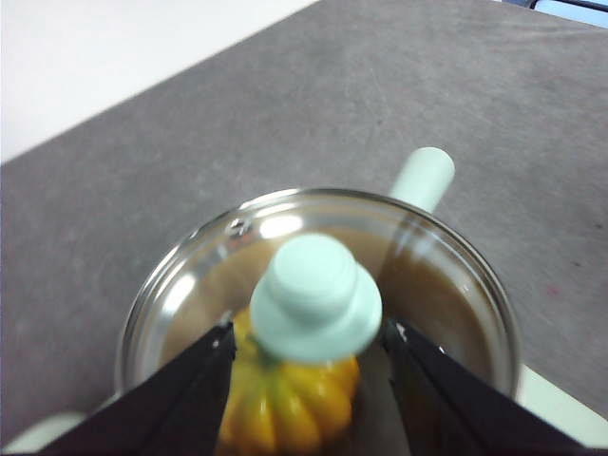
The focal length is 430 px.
i need the depth for the pumpkin at x=286, y=408
Answer in centimeters. Leave out the unit. 14.4
lateral delta fingertips to the pumpkin at x=286, y=408
Answer in centimeters. 0.8 left
In the gripper frame, how far must I translate up or down so I'm aligned with the pumpkin at x=286, y=408, in centimeters? 3.5 down
